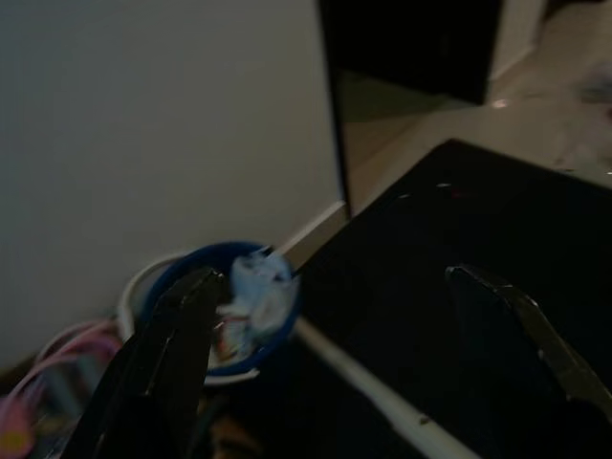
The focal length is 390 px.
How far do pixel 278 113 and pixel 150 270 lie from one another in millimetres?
398

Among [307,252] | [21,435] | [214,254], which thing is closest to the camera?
[21,435]

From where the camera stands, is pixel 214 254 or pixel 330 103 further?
pixel 330 103

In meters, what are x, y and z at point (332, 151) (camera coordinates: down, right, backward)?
(-0.191, 0.054, -0.961)

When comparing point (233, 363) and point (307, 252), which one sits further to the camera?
point (307, 252)

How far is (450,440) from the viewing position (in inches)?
28.03

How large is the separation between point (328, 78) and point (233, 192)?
32.5 centimetres

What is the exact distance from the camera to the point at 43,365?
0.58m

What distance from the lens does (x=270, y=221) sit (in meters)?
0.92

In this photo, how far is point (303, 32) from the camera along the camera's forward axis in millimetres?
771

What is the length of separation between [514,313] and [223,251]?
2.322 feet

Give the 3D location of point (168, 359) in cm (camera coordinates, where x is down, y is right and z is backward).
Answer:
(2.5, -2.8, -7.6)

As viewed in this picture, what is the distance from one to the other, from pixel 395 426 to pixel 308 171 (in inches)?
22.49

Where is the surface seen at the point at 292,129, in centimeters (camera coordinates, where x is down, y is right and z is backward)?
(-21.5, -3.9, -84.3)

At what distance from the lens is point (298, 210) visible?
0.97 metres

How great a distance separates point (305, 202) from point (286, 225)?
75 millimetres

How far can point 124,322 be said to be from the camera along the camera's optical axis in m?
0.64

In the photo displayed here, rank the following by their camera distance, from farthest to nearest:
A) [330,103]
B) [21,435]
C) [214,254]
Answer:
1. [330,103]
2. [214,254]
3. [21,435]

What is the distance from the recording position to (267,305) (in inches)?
26.61

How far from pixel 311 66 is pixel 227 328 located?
1.804 feet

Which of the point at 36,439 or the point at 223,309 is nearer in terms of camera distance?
the point at 36,439

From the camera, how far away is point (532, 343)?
0.07 metres

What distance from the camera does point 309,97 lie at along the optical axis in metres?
0.84
